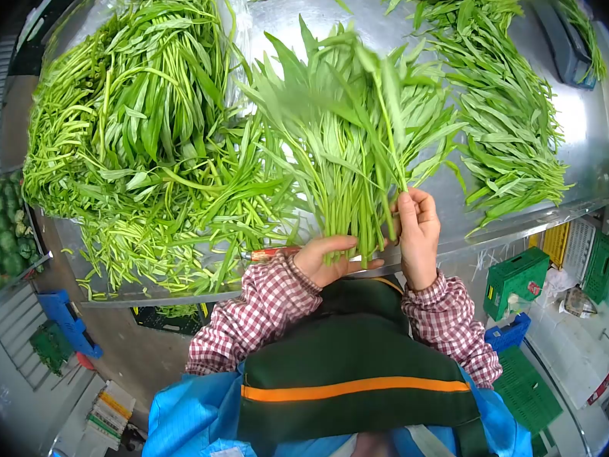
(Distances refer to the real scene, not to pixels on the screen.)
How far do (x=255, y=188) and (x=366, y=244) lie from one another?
0.196 meters

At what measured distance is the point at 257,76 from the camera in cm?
33.9

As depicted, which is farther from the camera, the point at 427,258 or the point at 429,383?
the point at 427,258

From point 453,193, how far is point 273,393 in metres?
0.458

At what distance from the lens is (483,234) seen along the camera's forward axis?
0.430 m

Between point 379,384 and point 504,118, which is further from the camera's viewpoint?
point 504,118

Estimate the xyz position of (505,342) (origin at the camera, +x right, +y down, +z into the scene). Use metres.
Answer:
(1.989, 1.102, 1.473)

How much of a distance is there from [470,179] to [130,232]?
2.509 feet

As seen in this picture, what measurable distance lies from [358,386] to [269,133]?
1.222 ft

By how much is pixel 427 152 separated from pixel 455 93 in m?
0.147

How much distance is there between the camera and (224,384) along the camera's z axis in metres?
0.203

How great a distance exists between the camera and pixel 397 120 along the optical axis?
264mm

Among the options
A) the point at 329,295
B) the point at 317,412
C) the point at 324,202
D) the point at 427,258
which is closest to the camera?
the point at 317,412

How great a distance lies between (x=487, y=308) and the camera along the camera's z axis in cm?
135.9

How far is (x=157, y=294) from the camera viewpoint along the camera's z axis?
51.4 cm

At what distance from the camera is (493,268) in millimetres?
1277

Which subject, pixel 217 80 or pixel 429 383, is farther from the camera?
pixel 217 80

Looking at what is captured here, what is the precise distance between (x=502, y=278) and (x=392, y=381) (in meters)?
1.699

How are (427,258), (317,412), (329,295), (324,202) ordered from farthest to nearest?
(329,295) > (324,202) > (427,258) > (317,412)

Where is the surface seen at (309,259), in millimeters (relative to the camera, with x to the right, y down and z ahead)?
(6, 40, 302)

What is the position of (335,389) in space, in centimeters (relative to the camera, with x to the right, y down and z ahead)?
(2.7, 13.9, 16.8)

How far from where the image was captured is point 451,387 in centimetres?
15.8

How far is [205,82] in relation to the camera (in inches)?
9.96
